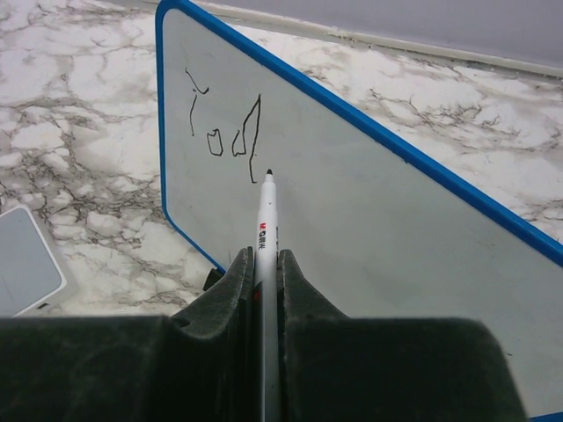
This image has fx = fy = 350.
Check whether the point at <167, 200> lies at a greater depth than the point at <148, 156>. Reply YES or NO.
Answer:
NO
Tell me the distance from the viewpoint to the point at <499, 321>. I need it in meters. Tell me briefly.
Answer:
Close to 0.161 metres.
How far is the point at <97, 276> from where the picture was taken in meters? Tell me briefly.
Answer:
Depth: 0.331 metres.
